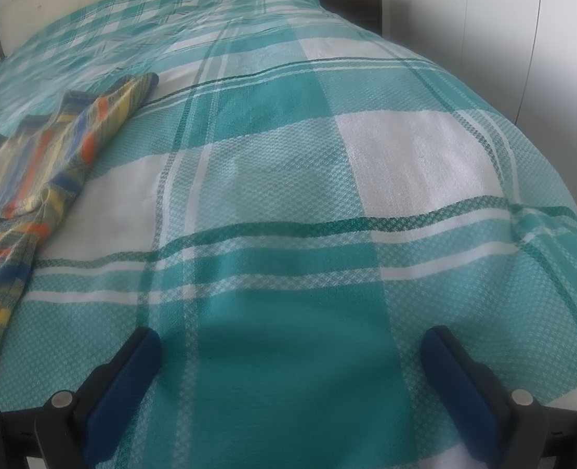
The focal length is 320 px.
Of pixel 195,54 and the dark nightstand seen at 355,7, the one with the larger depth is the dark nightstand seen at 355,7.
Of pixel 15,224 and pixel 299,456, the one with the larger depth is pixel 15,224.
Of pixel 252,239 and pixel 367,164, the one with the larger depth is pixel 367,164.
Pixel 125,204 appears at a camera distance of 0.154m.
